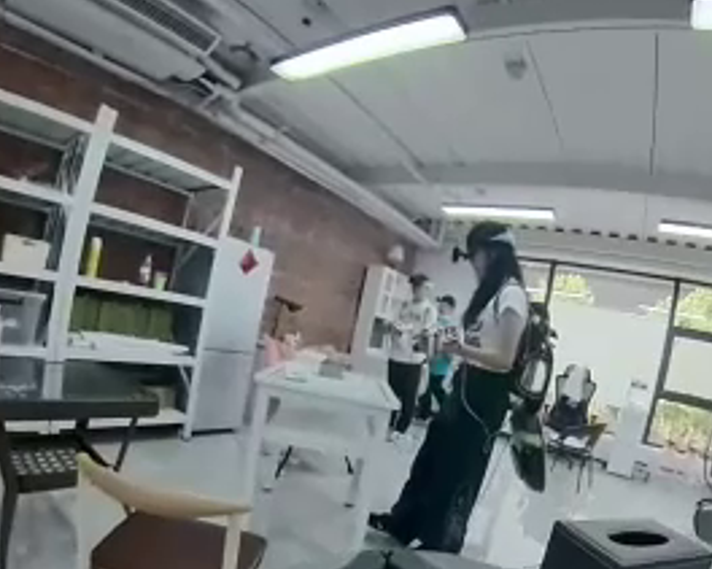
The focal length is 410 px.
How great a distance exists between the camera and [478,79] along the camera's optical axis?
266.2cm

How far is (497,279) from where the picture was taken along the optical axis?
1.70m

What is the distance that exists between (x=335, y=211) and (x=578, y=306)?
3.15m

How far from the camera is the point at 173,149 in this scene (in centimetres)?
316.1

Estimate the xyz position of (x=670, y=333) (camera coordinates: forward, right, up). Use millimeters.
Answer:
(3974, 3680, -453)

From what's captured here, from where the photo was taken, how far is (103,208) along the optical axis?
2.20 m

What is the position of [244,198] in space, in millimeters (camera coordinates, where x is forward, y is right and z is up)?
(3742, -1027, 806)

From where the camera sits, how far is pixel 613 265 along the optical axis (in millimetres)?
4412

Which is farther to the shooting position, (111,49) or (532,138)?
(532,138)

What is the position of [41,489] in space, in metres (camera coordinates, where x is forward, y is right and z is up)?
(1.117, -1.115, -0.662)

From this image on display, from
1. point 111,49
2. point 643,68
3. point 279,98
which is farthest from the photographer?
point 279,98

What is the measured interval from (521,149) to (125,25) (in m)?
3.12

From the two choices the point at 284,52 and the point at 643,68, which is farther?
the point at 284,52

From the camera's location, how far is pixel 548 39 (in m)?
2.08

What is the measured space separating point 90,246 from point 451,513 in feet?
8.00

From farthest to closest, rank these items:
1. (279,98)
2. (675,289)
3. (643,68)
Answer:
(675,289) → (279,98) → (643,68)

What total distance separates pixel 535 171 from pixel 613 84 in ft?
4.25

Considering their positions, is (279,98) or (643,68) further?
(279,98)

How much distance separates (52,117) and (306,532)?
2.58 m

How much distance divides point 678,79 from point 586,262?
2993mm

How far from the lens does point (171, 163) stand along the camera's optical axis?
8.329 feet

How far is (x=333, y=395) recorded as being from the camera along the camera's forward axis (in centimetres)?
157.1

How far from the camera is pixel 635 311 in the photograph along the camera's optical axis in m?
4.22
